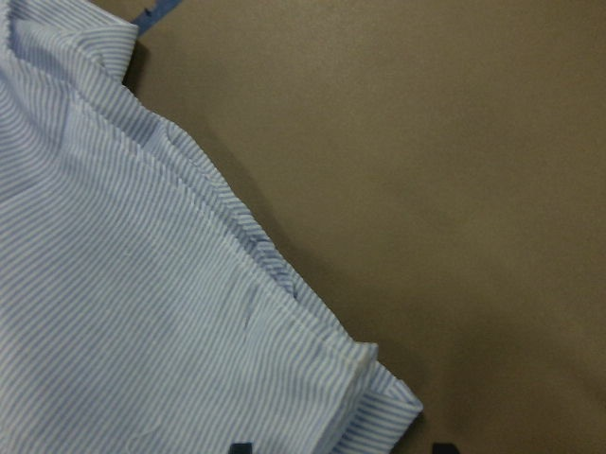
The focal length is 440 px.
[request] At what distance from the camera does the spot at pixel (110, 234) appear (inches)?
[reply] 7 inches
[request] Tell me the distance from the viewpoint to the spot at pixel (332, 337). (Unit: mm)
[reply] 147 millimetres
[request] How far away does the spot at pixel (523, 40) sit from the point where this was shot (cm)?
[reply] 18 centimetres
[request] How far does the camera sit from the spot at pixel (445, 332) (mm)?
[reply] 163 millimetres
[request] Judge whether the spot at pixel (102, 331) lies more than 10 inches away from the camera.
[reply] No
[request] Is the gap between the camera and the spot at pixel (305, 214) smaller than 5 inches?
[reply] No
